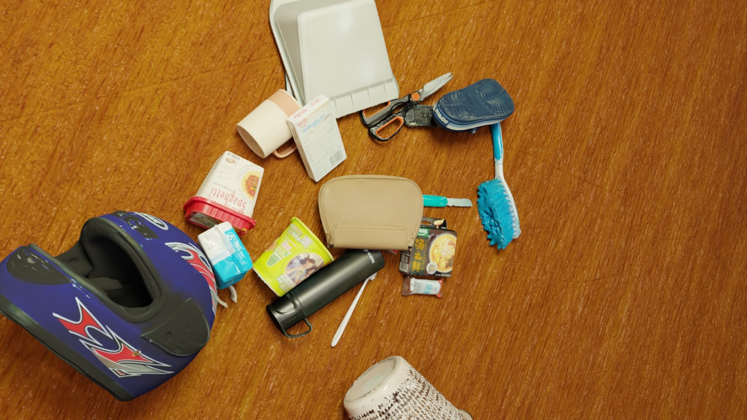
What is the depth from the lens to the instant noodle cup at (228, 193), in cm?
94.7
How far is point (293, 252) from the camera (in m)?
0.945
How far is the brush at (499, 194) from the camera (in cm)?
124.7
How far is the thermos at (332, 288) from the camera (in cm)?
105.2
